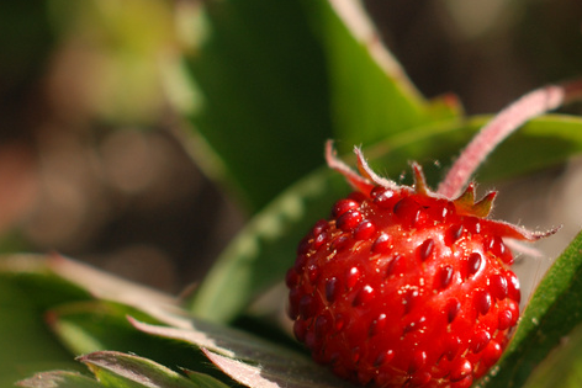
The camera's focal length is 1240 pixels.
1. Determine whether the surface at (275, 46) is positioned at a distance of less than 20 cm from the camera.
yes
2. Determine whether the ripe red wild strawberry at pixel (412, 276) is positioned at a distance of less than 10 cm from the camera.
yes
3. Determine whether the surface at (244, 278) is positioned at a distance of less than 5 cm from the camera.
no
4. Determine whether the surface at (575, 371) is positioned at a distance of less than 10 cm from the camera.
yes
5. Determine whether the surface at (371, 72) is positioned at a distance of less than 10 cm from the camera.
yes
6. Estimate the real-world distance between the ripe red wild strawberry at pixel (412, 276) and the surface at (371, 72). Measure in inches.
1.2 in
